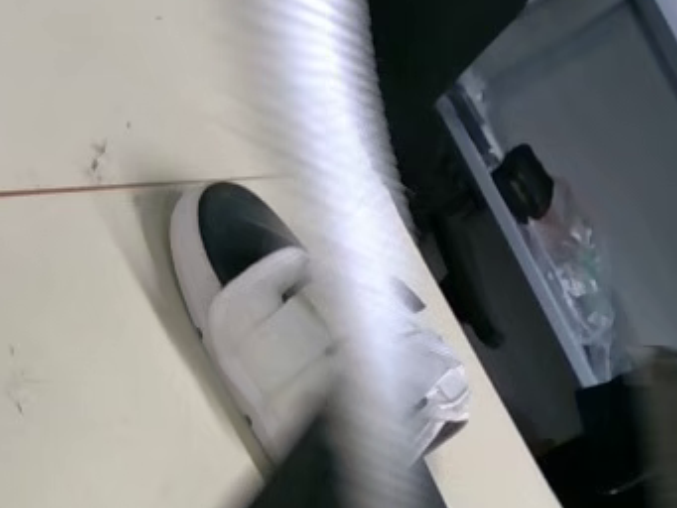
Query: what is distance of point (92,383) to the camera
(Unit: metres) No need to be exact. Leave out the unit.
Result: 0.27
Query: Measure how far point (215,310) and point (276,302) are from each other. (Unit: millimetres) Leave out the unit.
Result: 24
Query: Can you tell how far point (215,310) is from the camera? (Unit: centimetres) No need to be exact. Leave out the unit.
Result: 32
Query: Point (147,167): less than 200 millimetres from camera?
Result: no
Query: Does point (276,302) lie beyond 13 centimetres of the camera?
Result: yes
